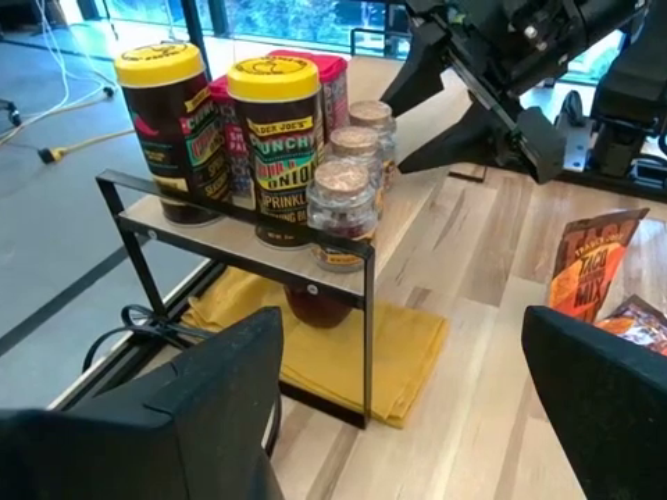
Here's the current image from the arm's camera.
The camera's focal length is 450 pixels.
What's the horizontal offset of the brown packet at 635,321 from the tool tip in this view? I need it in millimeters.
Right 255 millimeters
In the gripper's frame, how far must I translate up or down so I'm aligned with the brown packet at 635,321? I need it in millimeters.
Down 148 millimeters
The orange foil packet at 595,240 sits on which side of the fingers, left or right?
Right
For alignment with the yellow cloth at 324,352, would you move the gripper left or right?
Left
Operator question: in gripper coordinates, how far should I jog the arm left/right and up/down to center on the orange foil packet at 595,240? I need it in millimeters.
Right 194 millimeters, down 63 millimeters
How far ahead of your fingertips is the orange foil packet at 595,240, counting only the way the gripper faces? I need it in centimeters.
26.6 centimeters
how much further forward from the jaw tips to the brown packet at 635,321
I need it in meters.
0.280 meters
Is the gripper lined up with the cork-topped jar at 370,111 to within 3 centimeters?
Nope
